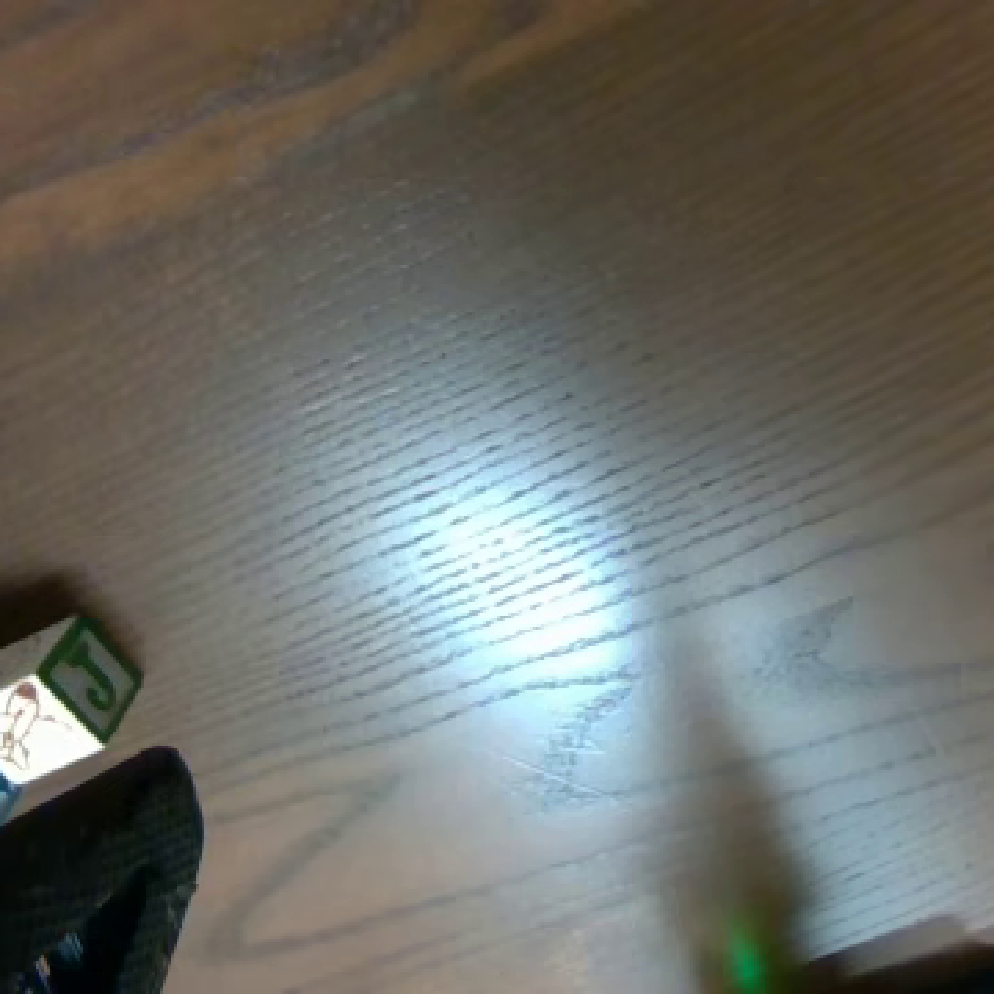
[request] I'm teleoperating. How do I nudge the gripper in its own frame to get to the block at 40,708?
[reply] left by 0.159 m, down by 0.082 m and forward by 0.122 m
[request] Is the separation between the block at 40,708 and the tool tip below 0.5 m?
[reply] yes
